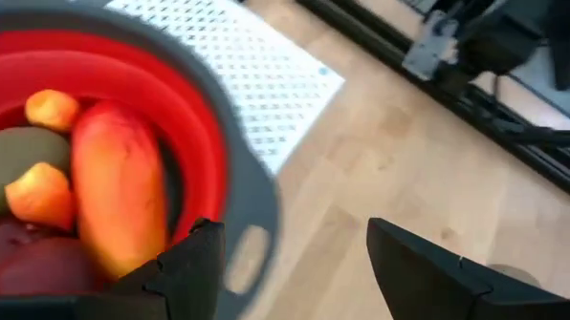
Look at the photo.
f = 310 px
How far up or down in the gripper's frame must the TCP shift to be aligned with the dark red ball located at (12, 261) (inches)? 1.0 inches down.
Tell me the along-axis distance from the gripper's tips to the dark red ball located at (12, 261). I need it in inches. 0.6 inches.
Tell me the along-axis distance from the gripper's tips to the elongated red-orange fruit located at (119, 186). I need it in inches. 2.4 inches.
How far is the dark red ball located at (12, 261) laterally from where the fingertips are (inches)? 4.7 inches to the left.
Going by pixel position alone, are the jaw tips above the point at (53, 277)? Yes.
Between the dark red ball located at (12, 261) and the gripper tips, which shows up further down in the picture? The dark red ball located at (12, 261).
